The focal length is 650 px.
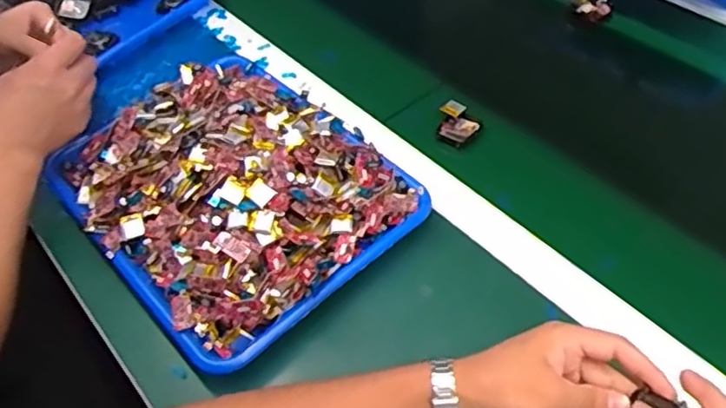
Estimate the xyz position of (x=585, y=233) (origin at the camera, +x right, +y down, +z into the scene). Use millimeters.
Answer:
(197, 26, 573)

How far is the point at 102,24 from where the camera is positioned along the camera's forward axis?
0.837m

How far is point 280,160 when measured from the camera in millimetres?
563

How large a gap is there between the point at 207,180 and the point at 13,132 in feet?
0.617

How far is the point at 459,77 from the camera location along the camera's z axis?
1755 mm

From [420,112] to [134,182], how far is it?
29.0cm

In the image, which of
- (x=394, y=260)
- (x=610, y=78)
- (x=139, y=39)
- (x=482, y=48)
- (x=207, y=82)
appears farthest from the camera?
(x=482, y=48)

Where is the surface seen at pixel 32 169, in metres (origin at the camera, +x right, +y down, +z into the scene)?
(-0.303, -0.031, 0.595)

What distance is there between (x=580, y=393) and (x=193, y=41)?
2.019 feet

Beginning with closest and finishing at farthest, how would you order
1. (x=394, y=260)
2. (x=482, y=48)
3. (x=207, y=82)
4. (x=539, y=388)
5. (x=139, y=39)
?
(x=539, y=388) → (x=394, y=260) → (x=207, y=82) → (x=139, y=39) → (x=482, y=48)

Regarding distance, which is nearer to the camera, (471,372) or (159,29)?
(471,372)

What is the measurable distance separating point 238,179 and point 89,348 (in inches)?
10.36

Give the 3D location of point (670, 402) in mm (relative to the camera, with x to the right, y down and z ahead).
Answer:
(191, 123, 401)

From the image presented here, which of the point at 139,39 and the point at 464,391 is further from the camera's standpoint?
the point at 139,39

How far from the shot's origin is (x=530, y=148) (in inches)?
24.18

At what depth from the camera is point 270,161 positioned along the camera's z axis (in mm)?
560

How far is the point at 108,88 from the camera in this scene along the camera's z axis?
74.6 cm

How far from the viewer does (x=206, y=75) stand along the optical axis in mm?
656

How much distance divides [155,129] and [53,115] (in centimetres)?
8.9

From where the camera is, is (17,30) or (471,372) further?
(17,30)

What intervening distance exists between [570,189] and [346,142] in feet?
0.681

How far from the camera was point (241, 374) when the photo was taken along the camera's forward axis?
510mm

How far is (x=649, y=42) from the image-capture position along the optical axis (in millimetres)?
823
